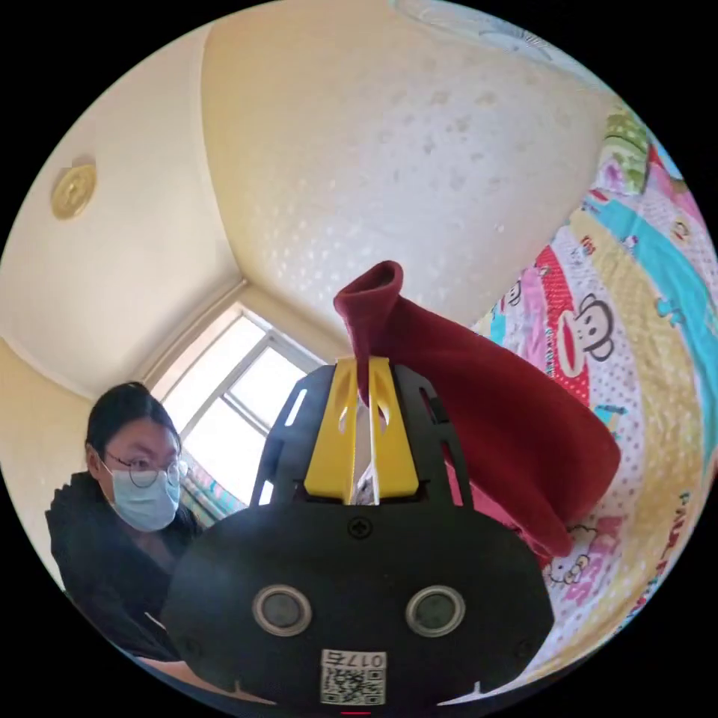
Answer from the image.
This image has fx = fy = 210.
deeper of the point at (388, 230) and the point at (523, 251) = The point at (388, 230)
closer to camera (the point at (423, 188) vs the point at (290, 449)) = The point at (290, 449)
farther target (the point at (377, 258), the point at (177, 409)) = The point at (177, 409)
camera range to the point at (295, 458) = 3 inches
